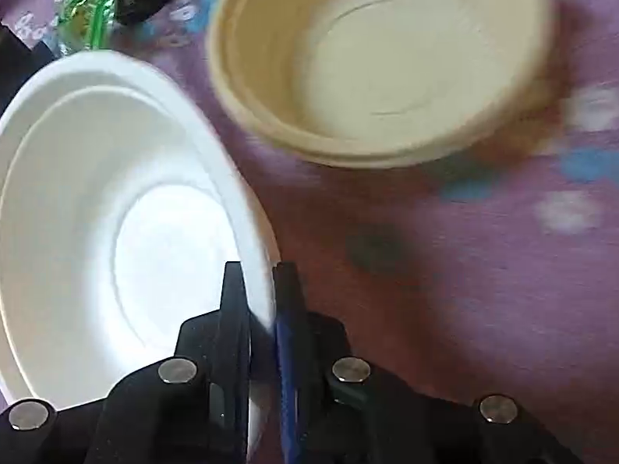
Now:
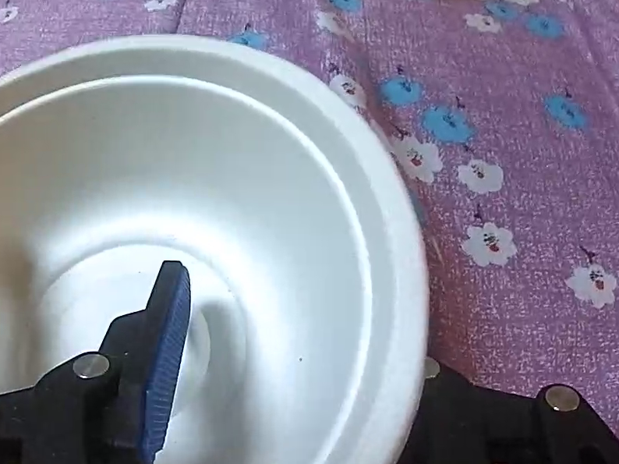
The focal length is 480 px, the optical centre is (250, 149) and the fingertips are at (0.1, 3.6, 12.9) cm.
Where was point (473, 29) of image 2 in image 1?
[559, 235]
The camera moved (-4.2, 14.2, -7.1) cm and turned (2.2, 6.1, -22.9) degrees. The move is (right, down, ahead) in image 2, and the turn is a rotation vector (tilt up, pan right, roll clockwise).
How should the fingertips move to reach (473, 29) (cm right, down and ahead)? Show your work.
Same point in image 1: (559, 235)
Lens distortion: too large to triangulate
Depth ≈ 23.2 cm
Right of the camera ≈ 12.0 cm
Down from the camera ≈ -6.5 cm
From the fingertips = (right, down, depth) - fingertips = (12.0, -6.5, 23.2) - (0.1, 3.6, 12.9) = (11.9, -10.1, 10.3) cm
Between the fingers? no
